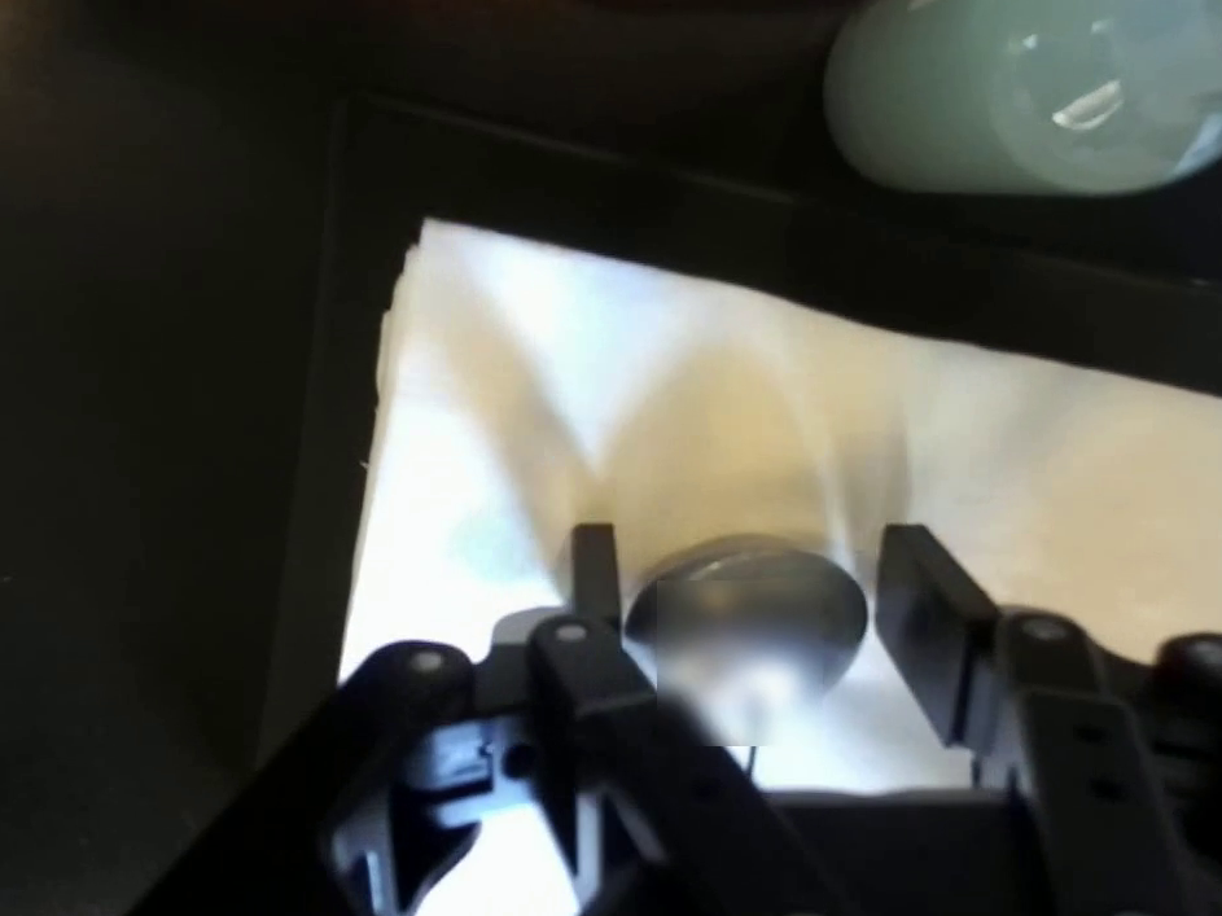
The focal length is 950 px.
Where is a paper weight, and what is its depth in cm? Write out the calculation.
Location: (757, 616)
Endpoints: (678, 554), (823, 697)
Size in the image = √((823 - 678)² + (697 - 554)²) = 204 px
Physical size ≈ 3.5 cm
Distance = focal length × physical size / size in the image = 950 × 3.5 / 204 = 16.3 cm
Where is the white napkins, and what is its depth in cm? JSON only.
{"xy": [1108, 504], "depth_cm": 16.9}
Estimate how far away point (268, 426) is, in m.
0.26
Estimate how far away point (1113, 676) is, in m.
0.12
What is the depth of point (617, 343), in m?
0.16
